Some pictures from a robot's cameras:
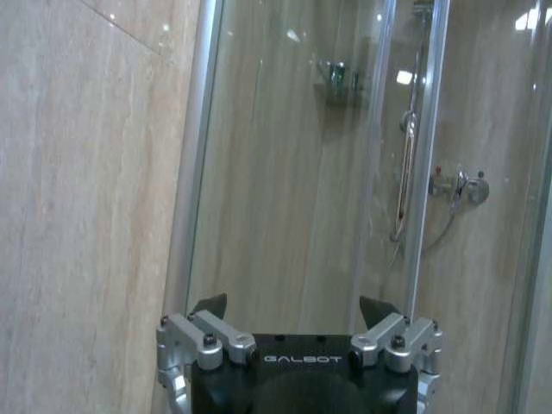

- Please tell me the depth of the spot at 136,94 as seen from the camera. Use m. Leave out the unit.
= 0.495
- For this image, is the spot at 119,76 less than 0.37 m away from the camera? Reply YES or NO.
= NO
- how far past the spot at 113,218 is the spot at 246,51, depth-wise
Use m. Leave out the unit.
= 0.078
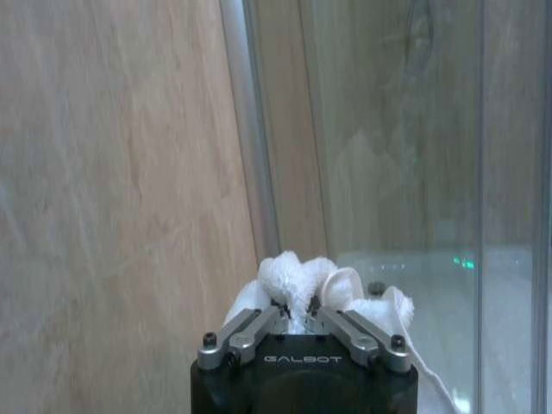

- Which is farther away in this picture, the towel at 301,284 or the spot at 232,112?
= spot at 232,112
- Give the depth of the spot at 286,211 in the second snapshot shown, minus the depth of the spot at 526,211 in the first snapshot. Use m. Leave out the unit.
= -0.449
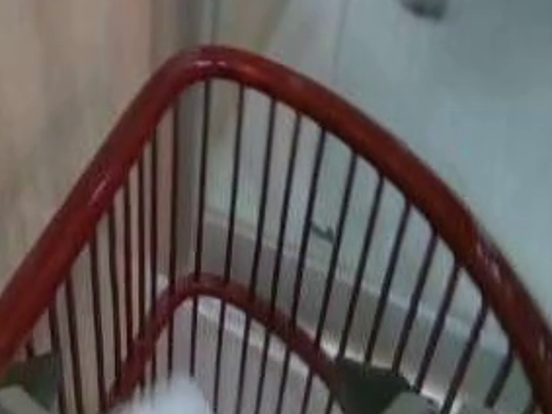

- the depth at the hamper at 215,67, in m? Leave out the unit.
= 0.342
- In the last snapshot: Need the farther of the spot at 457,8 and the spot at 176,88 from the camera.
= spot at 457,8
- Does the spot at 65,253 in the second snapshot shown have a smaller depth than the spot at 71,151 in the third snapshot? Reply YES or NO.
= YES
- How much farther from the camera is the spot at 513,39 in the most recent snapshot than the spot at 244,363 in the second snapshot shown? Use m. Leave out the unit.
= 0.301
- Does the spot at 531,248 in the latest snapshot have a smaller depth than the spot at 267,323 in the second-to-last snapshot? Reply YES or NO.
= NO
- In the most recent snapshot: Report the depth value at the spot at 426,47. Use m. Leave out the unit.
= 0.442
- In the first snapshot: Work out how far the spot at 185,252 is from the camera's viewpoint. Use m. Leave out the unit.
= 0.595
